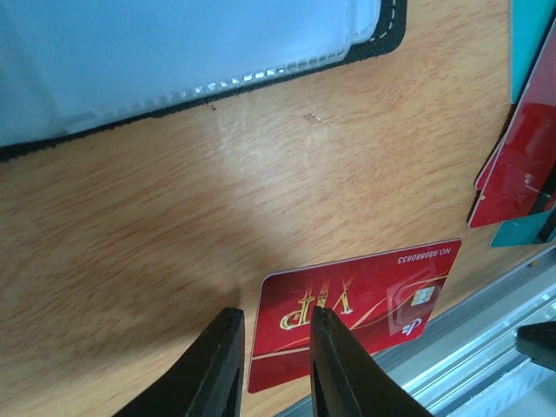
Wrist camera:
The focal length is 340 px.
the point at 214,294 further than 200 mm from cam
no

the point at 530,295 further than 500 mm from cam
no

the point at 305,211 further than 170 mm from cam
no

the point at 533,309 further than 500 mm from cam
no

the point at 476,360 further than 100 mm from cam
yes

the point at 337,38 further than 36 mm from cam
yes

